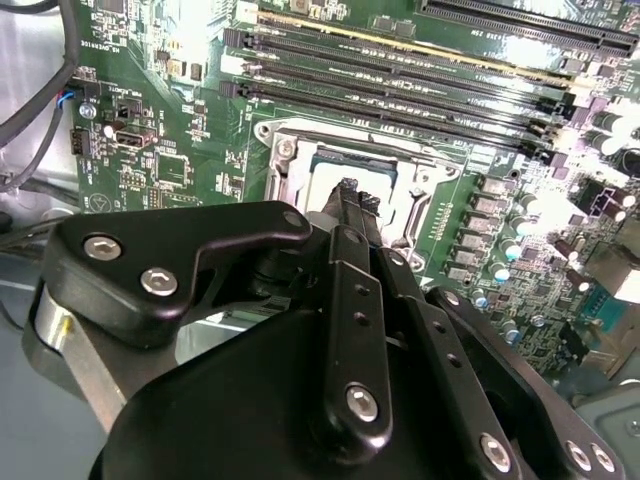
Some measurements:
**Question:** What depth would a depth sensor at the camera report for the spot at [98, 25]? Roughly is fine. Spell it out.
**Answer:** Seven inches

**Question:** Quick one: how much further out is the spot at [549, 85] than the spot at [66, 384]? Roughly is fine. Spell it out.
**Answer:** Four inches

**Question:** Find the depth of the spot at [396, 148]. Roughly is fine. Spell it out.
**Answer:** Eight inches

**Question:** Could you estimate how far the spot at [489, 49] is from the camera? Roughly is fine. Spell it out.
**Answer:** Seven inches

**Question:** How far away from the viewer does the spot at [81, 336] sit? Roughly is fine. Spell it out.
**Answer:** Three inches

